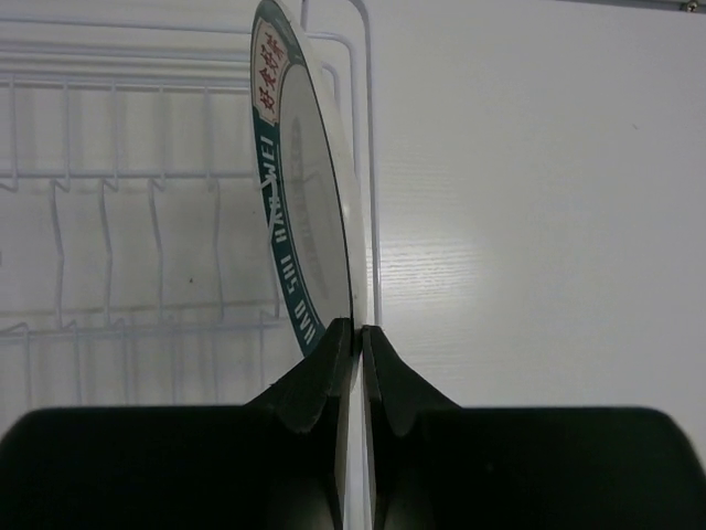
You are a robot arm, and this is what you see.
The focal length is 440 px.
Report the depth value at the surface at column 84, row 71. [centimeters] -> 30.3 cm.
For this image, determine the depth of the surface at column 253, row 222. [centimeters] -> 32.7 cm.
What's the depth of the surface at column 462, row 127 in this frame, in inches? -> 13.9 in.
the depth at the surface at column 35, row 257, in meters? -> 0.301 m.
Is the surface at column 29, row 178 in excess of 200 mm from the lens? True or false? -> True.
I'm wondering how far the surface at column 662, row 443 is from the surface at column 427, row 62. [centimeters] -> 36.4 cm.
